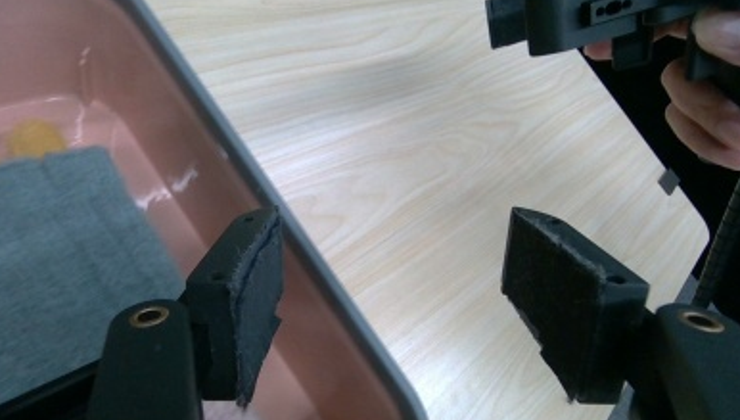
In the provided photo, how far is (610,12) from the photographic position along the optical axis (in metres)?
0.16

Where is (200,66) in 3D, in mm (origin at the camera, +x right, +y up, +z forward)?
(-115, 97, 278)

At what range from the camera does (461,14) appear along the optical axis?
0.45 m

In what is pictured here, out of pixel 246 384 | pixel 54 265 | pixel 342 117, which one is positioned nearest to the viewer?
pixel 246 384

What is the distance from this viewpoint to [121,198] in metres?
0.17

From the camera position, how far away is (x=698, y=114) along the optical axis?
8.02 inches

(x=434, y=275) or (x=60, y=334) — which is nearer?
(x=60, y=334)

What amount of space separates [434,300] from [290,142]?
14.9cm

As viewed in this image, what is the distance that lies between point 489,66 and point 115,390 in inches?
17.93

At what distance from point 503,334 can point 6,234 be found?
293mm

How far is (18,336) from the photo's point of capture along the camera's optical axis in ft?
0.41

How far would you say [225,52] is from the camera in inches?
11.53

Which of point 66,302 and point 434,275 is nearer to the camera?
point 66,302

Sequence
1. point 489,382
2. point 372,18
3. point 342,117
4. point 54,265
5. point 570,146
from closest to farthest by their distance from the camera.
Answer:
point 54,265 < point 489,382 < point 342,117 < point 372,18 < point 570,146

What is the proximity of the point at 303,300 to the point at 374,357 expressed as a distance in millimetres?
40

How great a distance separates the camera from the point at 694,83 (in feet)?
0.66

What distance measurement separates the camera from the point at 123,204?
0.545 feet

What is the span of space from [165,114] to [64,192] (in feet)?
0.19

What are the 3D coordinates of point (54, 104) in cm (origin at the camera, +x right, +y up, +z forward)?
(-17.2, 5.7, 22.0)

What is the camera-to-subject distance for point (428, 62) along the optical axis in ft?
1.30

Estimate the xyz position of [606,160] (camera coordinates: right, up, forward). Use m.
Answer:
(0.267, 0.056, 0.475)

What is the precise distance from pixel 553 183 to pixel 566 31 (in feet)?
0.90

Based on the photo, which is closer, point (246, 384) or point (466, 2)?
point (246, 384)
